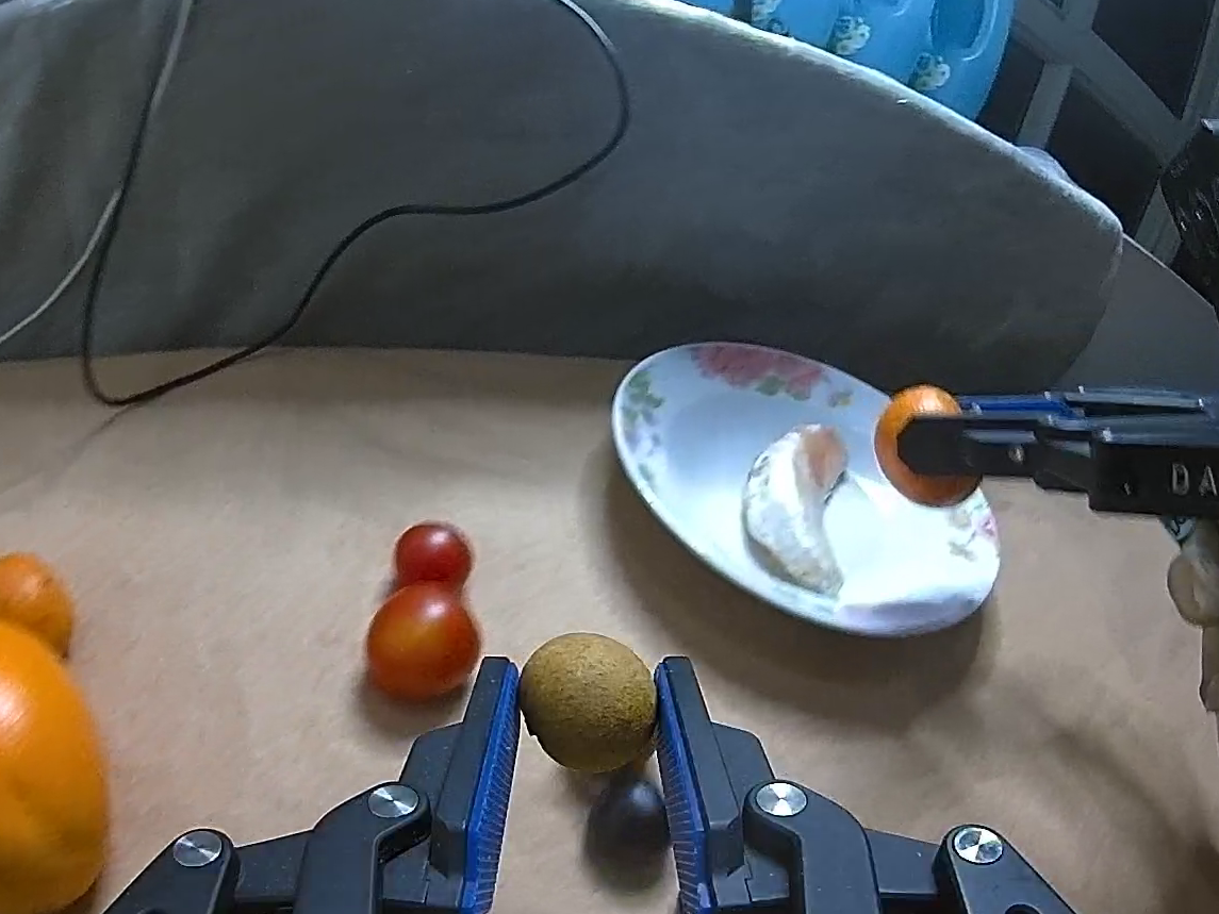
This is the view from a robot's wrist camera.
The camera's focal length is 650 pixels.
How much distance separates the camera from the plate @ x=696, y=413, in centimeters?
It's about 29.2 cm away.
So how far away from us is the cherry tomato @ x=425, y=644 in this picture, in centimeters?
The depth is 16.7 cm.
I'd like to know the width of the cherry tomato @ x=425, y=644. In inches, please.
Approximately 1.2 in.
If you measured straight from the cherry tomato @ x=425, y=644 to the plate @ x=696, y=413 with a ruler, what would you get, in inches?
6.9 in or so.
